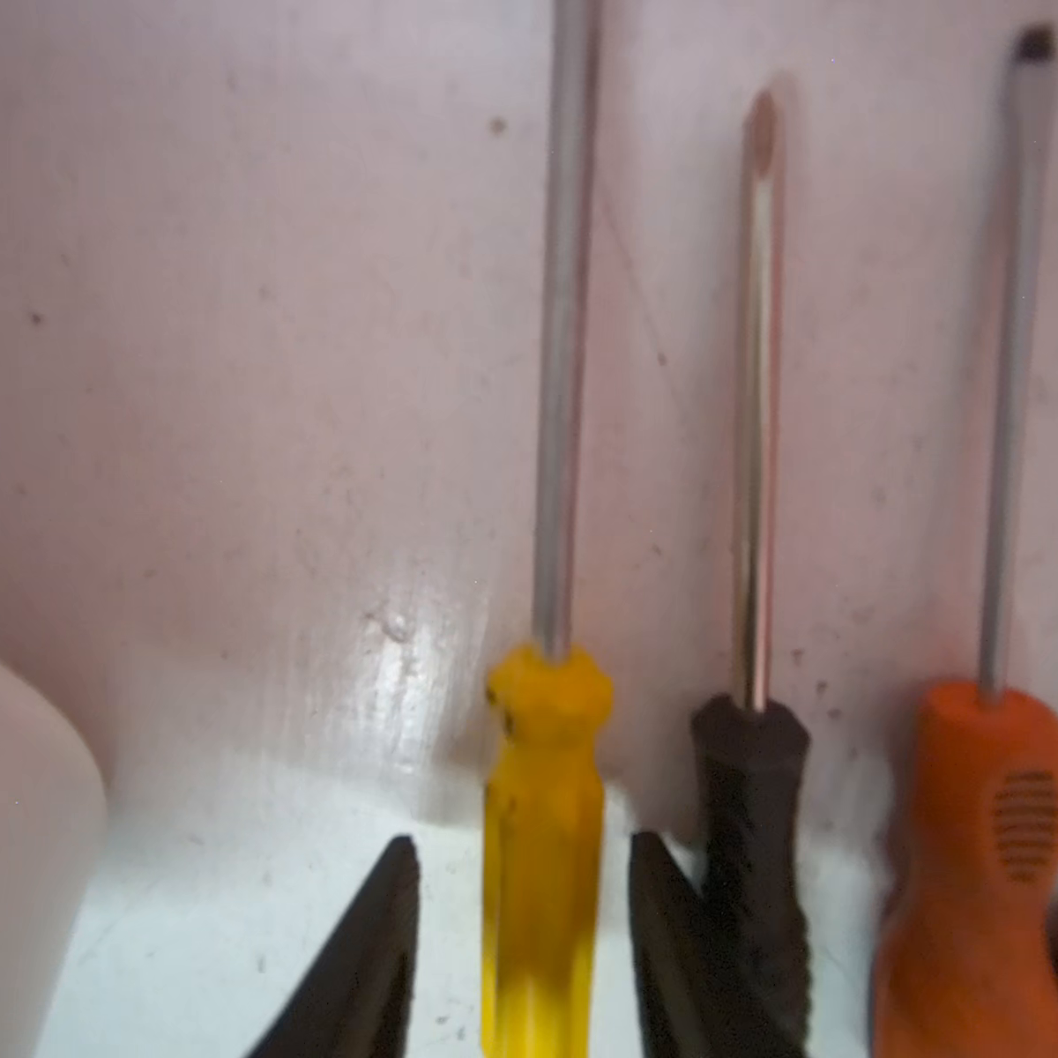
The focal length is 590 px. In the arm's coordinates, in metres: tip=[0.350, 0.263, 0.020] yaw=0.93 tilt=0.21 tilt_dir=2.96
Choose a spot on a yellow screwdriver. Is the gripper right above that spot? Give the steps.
Yellow screwdriver: at (541, 787)
Spot straight below the gripper: (540, 866)
Error right in the image ~ 0.001 m
Error up in the image ~ 0.021 m
Image right, in the arm's axes = (cos(yaw), sin(yaw)) = (cos(0.93), sin(0.93)) = (0.598, 0.802)
Image up, in the arm's axes = (-sin(yaw), cos(yaw)) = (-0.802, 0.598)
Move = error right * image right + error up * image up = 0.001 * (0.598, 0.802) + 0.021 * (-0.802, 0.598) = (-0.016, 0.013) m
Target = tip + move = (0.350, 0.263) + (-0.016, 0.013) = (0.334, 0.276) m
Length of the move = sqrt((-0.016)**2 + 0.013**2) = 0.021 m
Lined up (within 0.02 m)? 0.021 >= 0.02, so no
